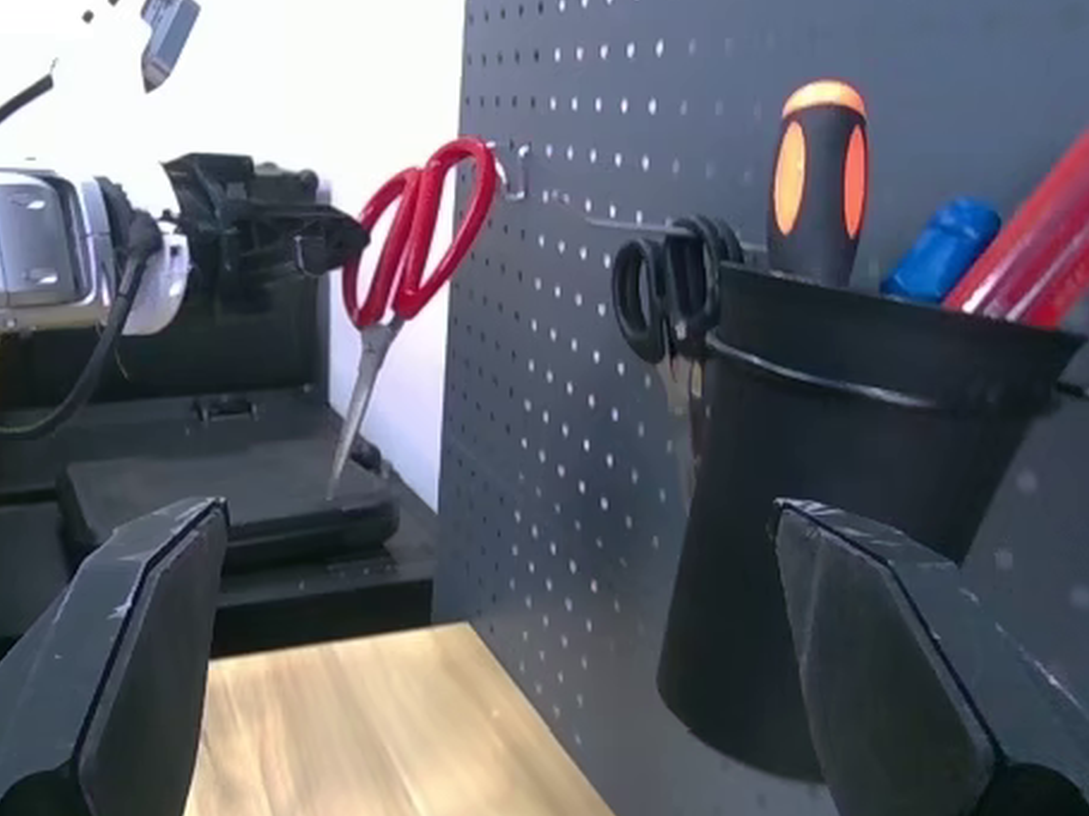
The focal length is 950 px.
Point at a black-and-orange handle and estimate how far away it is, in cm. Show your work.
Location: (817, 202)
Edges: (775, 174), (867, 187)
Size in pixels = sqrt((867 - 775)^2 + (187 - 174)^2) = 93 px
True size: about 2.4 cm
Depth = focal length * true size / size in pixels = 950 * 2.4 / 93 = 24.5 cm
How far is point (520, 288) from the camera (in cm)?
56.6
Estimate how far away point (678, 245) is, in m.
0.36
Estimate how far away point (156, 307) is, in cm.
35.0
